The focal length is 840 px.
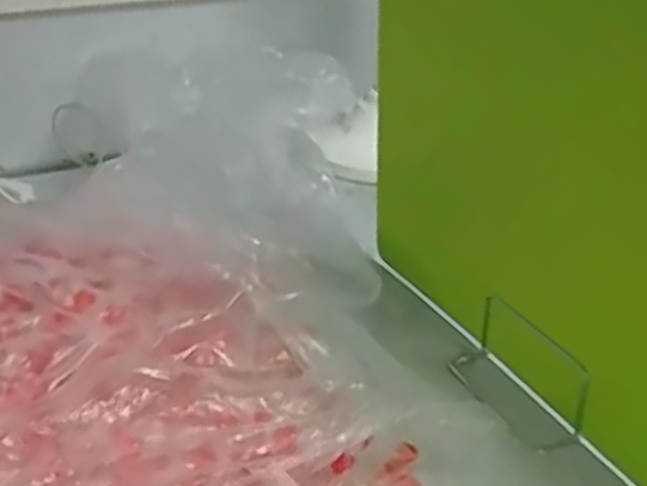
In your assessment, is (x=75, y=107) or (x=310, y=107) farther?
(x=75, y=107)

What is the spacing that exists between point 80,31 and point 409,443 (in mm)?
803

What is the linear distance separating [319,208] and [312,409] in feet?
1.524

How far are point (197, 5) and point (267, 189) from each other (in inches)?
15.86

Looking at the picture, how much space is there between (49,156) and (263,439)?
764 millimetres

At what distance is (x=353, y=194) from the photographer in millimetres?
1261

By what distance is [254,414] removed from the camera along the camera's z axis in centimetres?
70.5

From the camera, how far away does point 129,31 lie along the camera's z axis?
4.105ft

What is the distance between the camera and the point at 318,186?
115.1 cm

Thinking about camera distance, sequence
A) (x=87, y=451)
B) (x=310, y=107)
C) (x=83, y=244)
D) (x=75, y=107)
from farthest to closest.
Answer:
1. (x=75, y=107)
2. (x=310, y=107)
3. (x=83, y=244)
4. (x=87, y=451)

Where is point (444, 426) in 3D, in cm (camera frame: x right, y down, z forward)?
(10.6, 16.1, 73.4)

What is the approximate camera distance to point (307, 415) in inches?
27.89

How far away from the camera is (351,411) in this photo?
0.687 metres

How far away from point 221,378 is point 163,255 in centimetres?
18.9

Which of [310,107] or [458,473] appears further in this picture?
[310,107]

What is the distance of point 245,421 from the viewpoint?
704mm

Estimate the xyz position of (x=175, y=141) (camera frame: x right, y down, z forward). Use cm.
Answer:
(-19.2, -13.1, 110.3)

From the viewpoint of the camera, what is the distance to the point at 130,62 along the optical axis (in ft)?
4.168

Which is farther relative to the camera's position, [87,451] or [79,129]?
[79,129]

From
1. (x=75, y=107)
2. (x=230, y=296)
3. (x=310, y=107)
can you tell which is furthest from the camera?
(x=75, y=107)

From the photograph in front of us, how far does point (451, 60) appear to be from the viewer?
2.662ft

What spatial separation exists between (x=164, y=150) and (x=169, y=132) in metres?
0.035

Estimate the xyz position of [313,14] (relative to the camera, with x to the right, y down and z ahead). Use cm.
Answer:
(-1.5, -36.0, 133.3)
